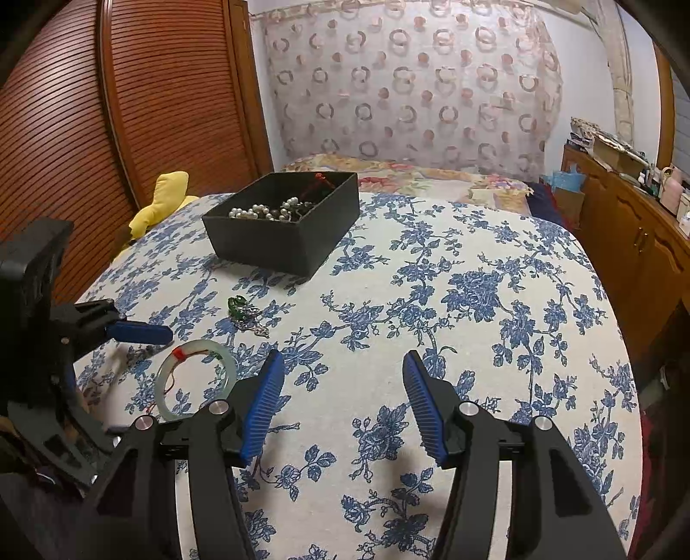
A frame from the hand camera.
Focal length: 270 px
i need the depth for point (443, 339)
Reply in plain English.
In camera coordinates, point (443, 339) has a depth of 0.175 m.
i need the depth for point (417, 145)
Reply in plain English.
In camera coordinates, point (417, 145) has a depth of 1.778 m.
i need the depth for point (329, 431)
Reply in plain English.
In camera coordinates, point (329, 431) has a depth of 0.137 m.
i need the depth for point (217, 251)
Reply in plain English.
In camera coordinates, point (217, 251) has a depth of 0.275 m.
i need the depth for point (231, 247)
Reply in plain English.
In camera coordinates, point (231, 247) has a depth of 0.256 m.
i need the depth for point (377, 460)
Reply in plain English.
In camera coordinates, point (377, 460) has a depth of 0.121 m.
